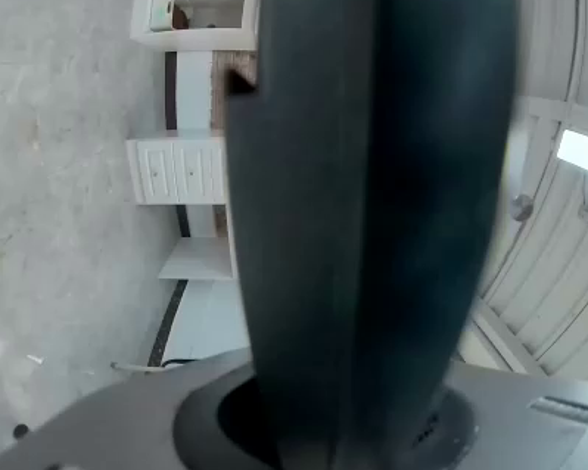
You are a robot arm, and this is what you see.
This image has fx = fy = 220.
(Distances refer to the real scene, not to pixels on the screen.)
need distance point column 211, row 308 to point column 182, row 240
2.4 ft.
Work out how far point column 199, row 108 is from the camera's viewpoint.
5.2 ft.
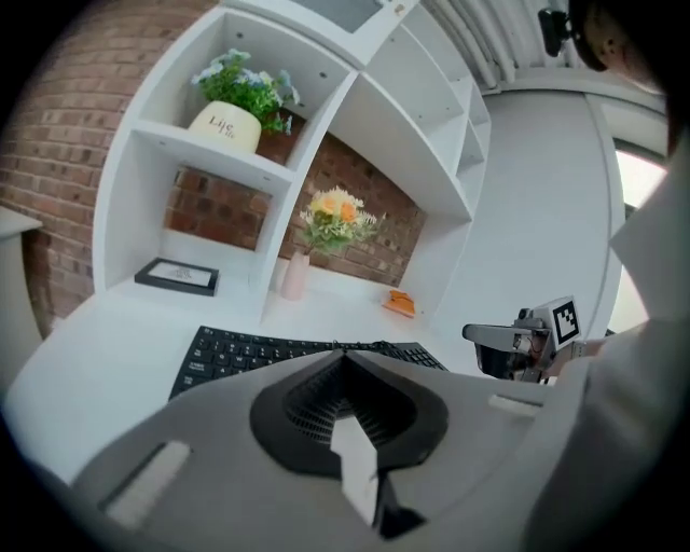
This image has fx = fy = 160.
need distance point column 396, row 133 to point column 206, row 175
1.8 ft.
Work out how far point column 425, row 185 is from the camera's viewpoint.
1.7 ft.
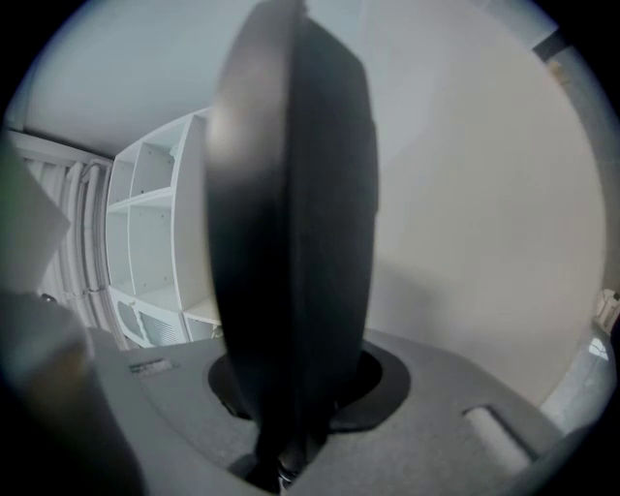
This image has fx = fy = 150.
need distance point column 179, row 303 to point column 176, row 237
0.7 ft.
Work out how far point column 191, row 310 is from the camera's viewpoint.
1.3 ft.
